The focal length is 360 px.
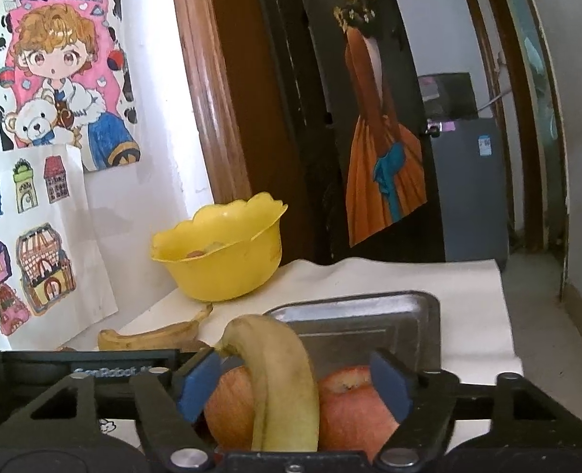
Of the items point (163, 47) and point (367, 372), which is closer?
point (367, 372)

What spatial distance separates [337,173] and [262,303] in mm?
500

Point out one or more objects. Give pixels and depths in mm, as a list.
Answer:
- wooden doorway (205, 82): 559 mm

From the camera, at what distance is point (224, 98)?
22.33 inches

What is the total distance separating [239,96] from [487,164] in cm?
147.6

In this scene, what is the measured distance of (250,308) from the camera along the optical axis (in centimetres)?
45.6

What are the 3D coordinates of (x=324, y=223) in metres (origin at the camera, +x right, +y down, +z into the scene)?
(0.080, -0.030, 0.845)

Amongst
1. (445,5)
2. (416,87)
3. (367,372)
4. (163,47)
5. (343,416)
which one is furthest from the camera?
(445,5)

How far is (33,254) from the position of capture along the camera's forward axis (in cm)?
36.1

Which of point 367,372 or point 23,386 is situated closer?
point 23,386

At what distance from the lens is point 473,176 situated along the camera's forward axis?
1.606m

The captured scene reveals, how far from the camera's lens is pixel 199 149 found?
24.04 inches

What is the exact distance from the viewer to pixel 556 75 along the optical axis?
103.1 cm

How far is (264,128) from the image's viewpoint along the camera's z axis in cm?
66.7

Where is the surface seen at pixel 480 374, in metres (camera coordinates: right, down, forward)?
(0.144, 0.102, 0.229)

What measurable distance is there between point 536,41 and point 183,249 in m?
2.256

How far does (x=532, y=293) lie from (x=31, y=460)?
1871 mm

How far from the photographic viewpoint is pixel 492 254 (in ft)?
5.623
